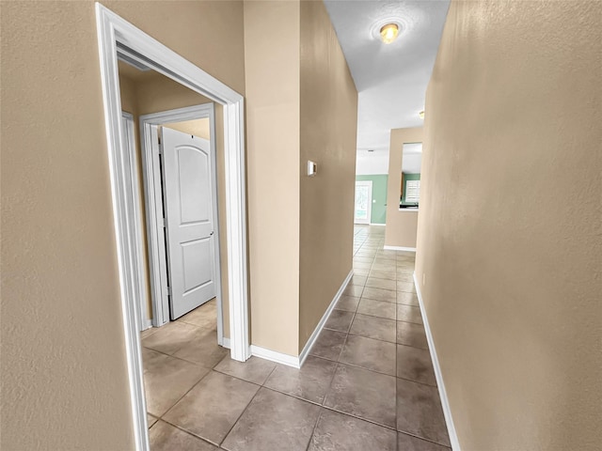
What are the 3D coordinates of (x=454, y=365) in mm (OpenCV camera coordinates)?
(892, 811, 1456)

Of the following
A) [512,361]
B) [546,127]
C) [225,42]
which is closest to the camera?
[546,127]

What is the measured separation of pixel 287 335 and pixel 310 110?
177 cm

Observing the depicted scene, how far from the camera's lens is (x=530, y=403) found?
2.29 feet

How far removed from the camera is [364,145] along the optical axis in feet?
23.9

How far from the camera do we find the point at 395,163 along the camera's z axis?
229 inches

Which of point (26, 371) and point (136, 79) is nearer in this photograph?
point (26, 371)

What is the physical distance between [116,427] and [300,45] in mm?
2286

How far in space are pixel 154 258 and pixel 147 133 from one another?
4.00 feet

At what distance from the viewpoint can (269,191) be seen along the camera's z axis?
188 centimetres

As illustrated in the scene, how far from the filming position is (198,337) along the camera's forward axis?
2.40m

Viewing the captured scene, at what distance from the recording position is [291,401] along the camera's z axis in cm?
166

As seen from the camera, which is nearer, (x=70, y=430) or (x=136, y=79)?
(x=70, y=430)

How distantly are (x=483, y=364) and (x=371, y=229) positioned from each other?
375 inches

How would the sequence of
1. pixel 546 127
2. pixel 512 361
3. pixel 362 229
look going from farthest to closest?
pixel 362 229
pixel 512 361
pixel 546 127

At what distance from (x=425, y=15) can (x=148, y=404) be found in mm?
3666

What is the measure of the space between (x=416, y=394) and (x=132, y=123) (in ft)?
10.7

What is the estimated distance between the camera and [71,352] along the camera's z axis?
2.90 ft

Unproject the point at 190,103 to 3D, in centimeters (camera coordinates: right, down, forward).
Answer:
(-97, -107, 221)

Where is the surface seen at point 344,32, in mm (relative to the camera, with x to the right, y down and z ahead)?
(427, -1885, 2447)

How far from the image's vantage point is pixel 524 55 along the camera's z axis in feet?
2.60

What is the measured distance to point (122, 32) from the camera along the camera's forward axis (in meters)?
1.02

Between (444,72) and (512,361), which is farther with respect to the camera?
(444,72)
